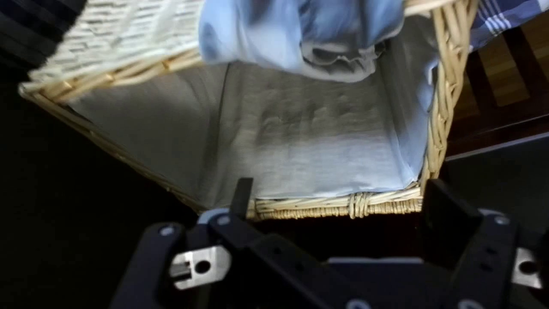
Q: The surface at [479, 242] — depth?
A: 3.7 inches
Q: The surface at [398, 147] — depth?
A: 17.8 inches
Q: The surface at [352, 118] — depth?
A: 20.1 inches
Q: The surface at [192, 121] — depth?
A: 20.4 inches
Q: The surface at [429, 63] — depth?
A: 10.3 inches
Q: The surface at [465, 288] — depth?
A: 2.9 inches
